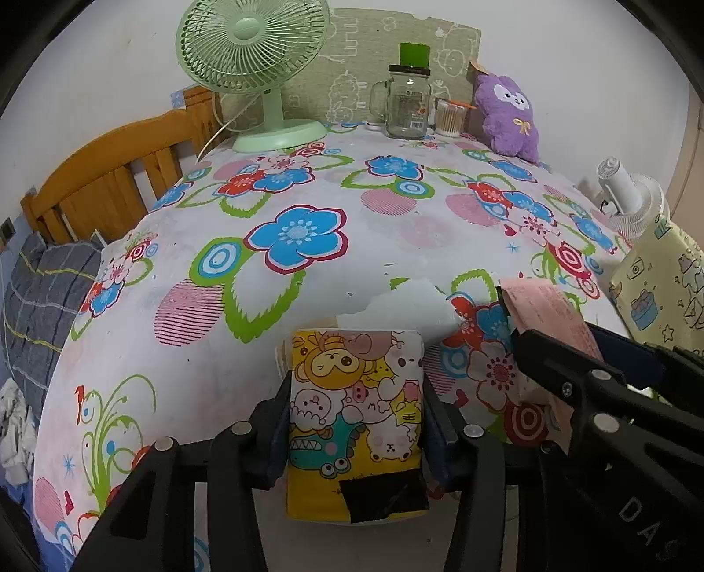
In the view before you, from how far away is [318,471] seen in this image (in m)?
0.08

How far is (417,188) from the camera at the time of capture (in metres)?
0.27

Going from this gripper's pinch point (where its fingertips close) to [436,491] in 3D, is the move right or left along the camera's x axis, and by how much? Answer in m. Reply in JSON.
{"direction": "right", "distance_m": 0.037}

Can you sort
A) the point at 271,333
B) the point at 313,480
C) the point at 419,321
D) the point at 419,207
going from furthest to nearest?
the point at 419,207
the point at 271,333
the point at 419,321
the point at 313,480

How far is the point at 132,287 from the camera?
0.17m

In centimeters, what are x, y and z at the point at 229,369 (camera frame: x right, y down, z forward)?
(-6.9, 3.4, 13.5)

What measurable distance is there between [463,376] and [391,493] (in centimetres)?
7.7

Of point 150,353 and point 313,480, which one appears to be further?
point 150,353

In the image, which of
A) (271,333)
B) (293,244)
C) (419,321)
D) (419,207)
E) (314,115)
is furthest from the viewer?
(314,115)

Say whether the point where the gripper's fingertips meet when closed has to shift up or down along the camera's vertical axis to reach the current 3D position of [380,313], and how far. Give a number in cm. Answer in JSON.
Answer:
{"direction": "up", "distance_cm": 3.2}

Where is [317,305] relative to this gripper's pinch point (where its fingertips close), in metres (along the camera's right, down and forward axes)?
(-0.023, -0.036, 0.034)

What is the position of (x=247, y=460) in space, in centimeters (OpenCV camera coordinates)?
(-3.2, 4.6, 6.7)

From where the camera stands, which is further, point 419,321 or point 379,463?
point 419,321

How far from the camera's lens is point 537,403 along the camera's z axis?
0.12m

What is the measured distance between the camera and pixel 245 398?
12.5 centimetres

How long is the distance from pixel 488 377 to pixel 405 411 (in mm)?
68

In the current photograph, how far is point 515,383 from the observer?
5.08 inches

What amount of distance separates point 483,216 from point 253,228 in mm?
220

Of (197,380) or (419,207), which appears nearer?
(197,380)

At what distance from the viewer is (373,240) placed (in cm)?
20.6

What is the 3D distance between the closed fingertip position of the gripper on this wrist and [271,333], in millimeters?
56

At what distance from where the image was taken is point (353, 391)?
9.4 centimetres

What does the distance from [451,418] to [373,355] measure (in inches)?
1.46

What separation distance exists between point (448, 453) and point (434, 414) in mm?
18

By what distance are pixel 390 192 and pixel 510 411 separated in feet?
0.75

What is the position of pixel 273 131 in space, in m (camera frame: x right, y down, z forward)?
(-0.143, -0.308, 0.385)

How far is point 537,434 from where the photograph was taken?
0.11 meters
